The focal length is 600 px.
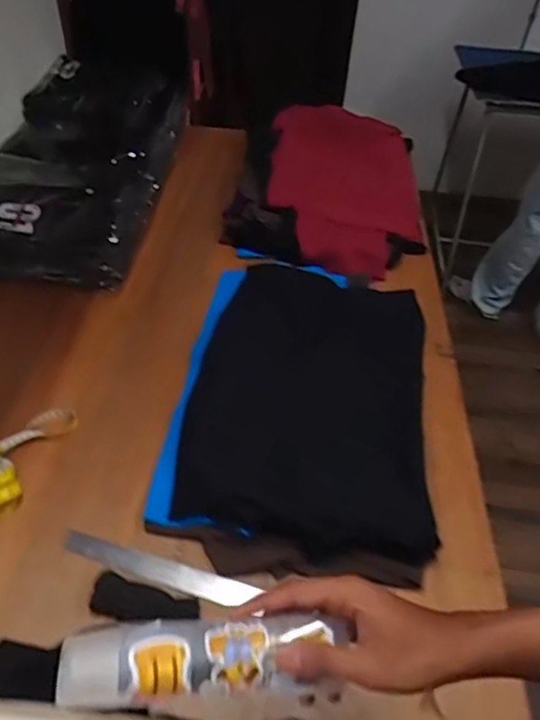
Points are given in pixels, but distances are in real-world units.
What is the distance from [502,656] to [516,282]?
6.544 feet

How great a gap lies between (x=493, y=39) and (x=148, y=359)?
2.303 m

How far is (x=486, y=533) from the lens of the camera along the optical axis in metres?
0.839

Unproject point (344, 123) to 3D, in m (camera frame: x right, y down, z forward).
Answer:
(0.174, -0.553, 1.377)

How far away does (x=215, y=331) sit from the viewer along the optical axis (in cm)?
100.6

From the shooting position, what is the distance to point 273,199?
132.3 centimetres

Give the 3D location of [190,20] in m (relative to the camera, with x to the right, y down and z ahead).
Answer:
(-0.183, -0.785, 1.340)

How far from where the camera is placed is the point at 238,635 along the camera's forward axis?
41.7 centimetres

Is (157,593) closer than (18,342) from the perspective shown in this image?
Yes

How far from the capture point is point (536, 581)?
1600mm

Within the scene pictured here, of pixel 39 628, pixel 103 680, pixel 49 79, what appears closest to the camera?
pixel 103 680

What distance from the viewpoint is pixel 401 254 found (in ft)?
3.955

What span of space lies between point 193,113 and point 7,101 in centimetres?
49.2

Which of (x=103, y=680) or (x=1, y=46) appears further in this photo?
(x=1, y=46)

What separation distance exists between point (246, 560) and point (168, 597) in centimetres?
10.6

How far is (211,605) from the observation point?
0.720 m

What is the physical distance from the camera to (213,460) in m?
0.800

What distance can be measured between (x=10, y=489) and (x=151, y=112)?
3.047ft

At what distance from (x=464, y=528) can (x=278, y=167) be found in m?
0.855

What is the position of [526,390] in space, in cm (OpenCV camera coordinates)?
(87.8, 10.1, 207.7)

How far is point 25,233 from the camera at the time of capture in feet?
3.331

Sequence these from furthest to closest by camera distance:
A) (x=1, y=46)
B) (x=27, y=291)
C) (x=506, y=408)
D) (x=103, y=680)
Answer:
(x=506, y=408) > (x=1, y=46) > (x=27, y=291) > (x=103, y=680)

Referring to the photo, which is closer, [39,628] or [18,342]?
[39,628]
